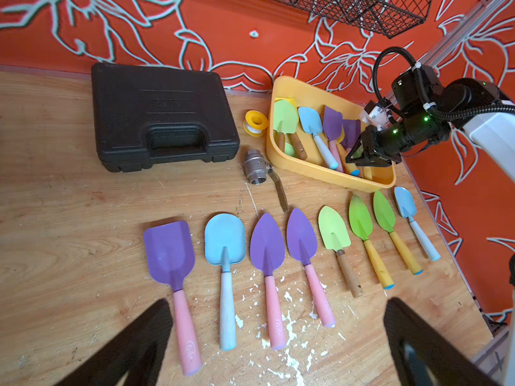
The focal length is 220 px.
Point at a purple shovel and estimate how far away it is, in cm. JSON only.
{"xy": [267, 250], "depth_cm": 42.4}
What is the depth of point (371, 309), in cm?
46.1
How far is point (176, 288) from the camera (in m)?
0.338
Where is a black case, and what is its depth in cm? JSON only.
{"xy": [164, 118], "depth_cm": 39.0}
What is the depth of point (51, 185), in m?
0.339
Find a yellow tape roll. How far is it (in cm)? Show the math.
Location: (256, 121)
Edges: (249, 134), (261, 112)
Apparent size = sqrt((261 - 249)^2 + (134 - 112)^2) = 25 px
Physical size ≈ 6.3 cm
Depth = focal length * physical size / apparent size = 220 * 6.3 / 25 = 55.4 cm
